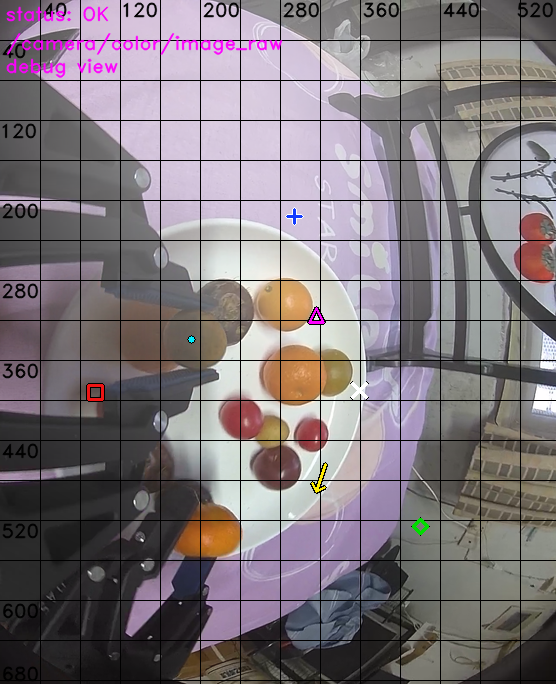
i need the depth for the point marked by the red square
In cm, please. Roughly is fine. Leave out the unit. 13
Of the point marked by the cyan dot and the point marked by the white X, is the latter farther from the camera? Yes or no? yes
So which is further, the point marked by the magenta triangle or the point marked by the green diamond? point marked by the green diamond
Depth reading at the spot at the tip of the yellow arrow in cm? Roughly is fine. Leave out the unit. 22
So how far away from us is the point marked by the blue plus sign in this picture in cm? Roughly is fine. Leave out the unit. 20
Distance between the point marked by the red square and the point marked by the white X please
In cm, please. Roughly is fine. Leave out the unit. 22
